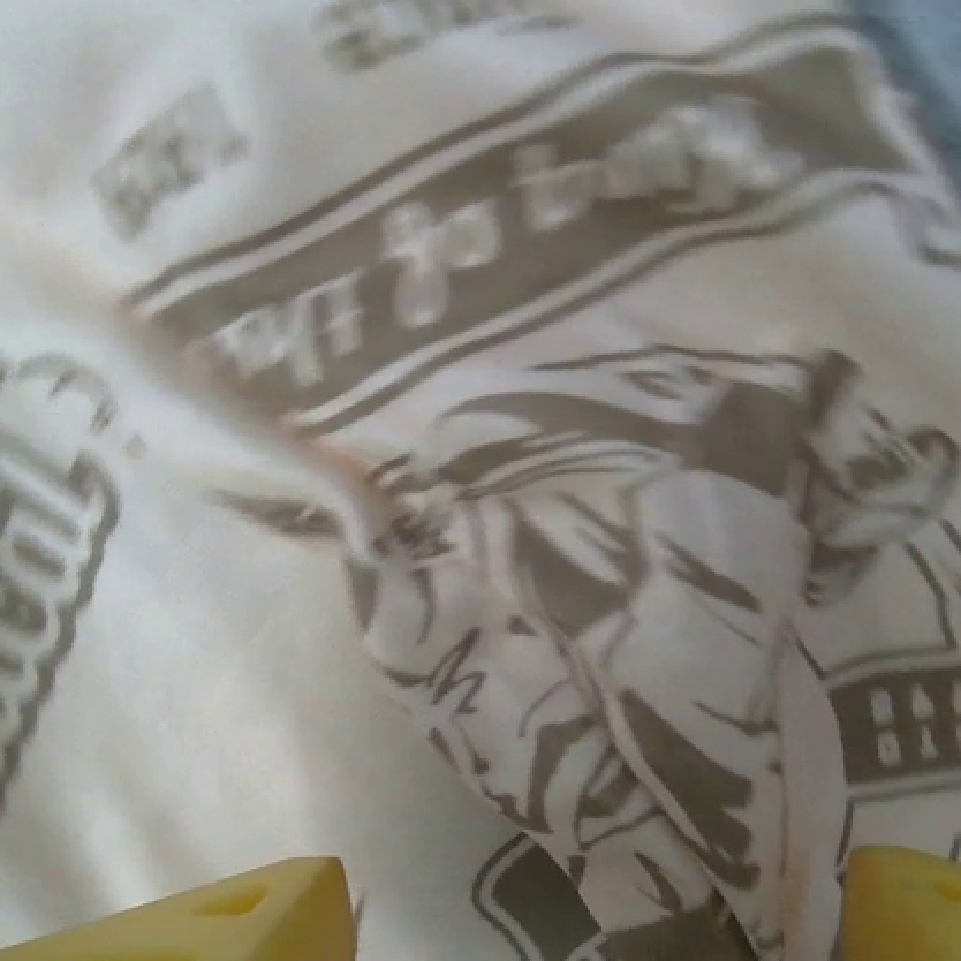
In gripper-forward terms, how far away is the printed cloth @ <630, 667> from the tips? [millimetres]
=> 5 millimetres
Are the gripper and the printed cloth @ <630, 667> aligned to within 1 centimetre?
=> nope
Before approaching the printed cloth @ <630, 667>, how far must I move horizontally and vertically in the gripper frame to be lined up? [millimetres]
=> 3 millimetres right / 24 millimetres up
